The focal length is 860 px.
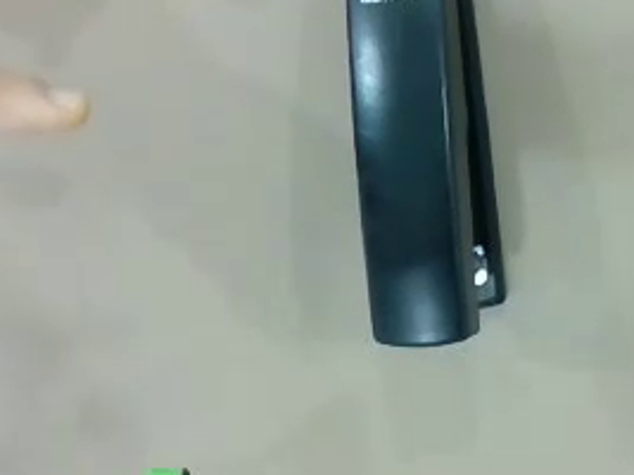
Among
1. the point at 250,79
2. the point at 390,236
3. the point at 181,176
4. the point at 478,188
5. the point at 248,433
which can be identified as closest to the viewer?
the point at 390,236

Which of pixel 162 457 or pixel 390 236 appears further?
pixel 162 457

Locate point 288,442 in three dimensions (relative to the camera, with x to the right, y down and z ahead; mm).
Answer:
(-12, 80, 329)

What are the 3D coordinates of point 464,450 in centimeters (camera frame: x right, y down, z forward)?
(5.3, 7.8, 30.5)

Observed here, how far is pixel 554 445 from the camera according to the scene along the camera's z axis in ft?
0.962

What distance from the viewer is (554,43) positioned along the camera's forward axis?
0.251 m

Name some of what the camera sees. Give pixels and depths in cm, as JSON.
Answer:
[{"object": "small black stapler", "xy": [423, 136], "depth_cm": 22.5}]

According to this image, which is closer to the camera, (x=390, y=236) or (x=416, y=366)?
(x=390, y=236)

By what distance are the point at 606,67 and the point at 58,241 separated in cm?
21.7

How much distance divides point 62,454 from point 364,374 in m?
0.156

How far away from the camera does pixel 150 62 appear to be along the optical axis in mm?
298

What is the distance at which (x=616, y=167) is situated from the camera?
0.256 metres

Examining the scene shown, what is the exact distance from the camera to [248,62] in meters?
0.286

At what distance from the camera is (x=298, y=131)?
28.8 centimetres

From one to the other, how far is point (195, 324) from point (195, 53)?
0.335ft

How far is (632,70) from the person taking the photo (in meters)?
0.245

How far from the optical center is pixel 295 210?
297 millimetres

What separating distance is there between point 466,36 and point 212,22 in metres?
0.088
